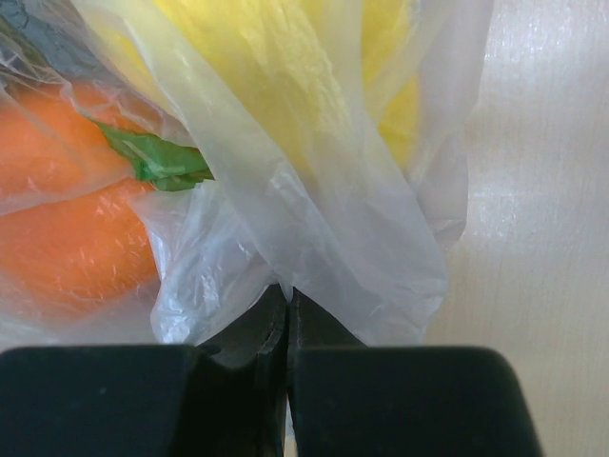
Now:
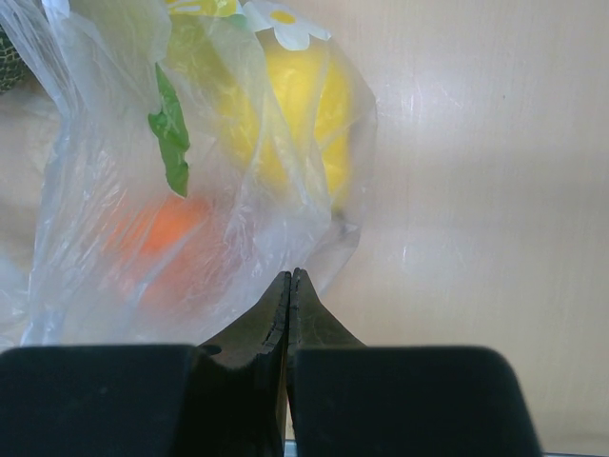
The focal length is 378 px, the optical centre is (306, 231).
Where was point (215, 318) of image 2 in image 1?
hidden
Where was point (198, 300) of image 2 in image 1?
hidden
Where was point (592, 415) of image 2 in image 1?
out of view
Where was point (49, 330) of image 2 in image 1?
hidden
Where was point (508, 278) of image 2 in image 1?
out of view
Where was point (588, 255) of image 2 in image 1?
out of view
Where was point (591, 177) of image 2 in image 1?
out of view
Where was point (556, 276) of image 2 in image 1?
out of view
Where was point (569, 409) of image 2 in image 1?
out of view
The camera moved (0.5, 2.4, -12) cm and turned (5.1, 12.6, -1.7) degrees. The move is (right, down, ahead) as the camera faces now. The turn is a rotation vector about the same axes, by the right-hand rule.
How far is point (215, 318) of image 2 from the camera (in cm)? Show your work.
Same point in image 1: hidden, so can't triangulate
Depth by eye ≈ 25.5 cm
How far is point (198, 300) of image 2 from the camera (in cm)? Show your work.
Same point in image 1: hidden, so can't triangulate
Depth by eye ≈ 25.6 cm
